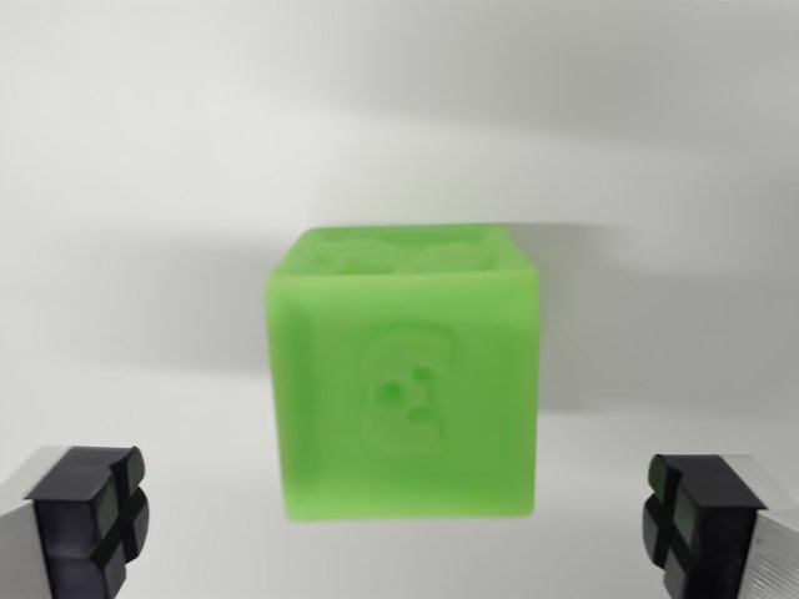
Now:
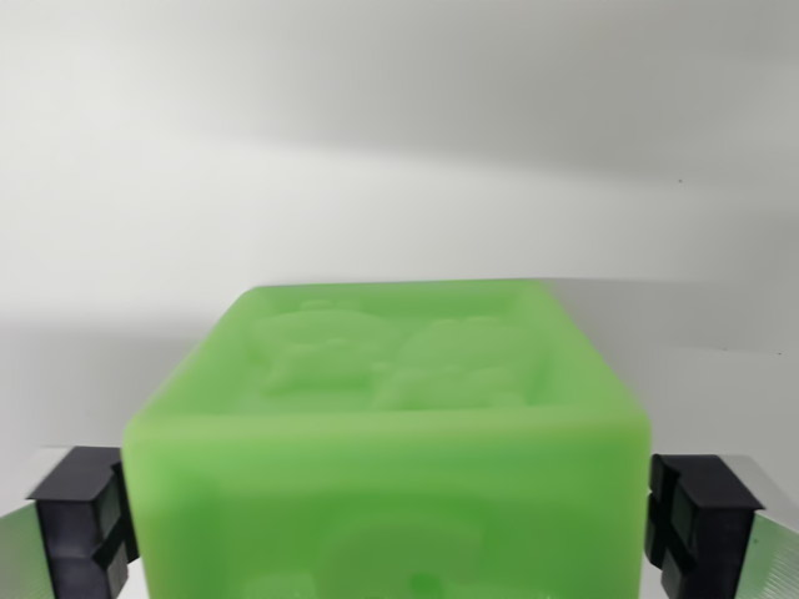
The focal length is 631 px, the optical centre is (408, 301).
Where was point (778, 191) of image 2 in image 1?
[654, 165]
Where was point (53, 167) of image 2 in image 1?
[183, 148]
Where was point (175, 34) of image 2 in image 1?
[265, 63]
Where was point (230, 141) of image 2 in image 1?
[298, 131]
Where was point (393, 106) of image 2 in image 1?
[404, 109]
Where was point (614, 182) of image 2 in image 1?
[547, 159]
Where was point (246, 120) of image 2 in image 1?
[309, 118]
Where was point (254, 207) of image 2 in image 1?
[312, 175]
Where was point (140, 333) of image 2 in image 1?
[235, 260]
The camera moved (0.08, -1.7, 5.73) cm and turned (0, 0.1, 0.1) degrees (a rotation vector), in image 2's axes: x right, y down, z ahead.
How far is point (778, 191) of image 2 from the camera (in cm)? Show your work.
Match in image 1: (654, 165)
Lens distortion: small
With the camera's turn undone = (654, 165) rotated by (0, -0.1, -0.1) degrees = (652, 165)
Parallax in x = 652 - 778 = -126 px
Pixels from centre = 652 - 408 = 244 px
Depth = (focal length * move right - pixels from centre * move ahead) / parallax = (631 * 0.08 - 244 * 5.73) / (-126) = (50.48 - 1398.12) / (-126) = -1347.64 / (-126) = 10.7 cm
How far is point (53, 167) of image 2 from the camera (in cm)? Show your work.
Match in image 1: (183, 148)
Lens distortion: small
With the camera's turn undone = (183, 148) rotated by (0, -0.1, -0.1) degrees = (181, 148)
Parallax in x = 181 - 53 = 128 px
Pixels from centre = 181 - 408 = -227 px
Depth = (focal length * move right - pixels from centre * move ahead) / parallax = (631 * 0.08 - (-227) * 5.73) / 128 = (50.48 - (-1300.71)) / 128 = 1351.19 / 128 = 10.6 cm
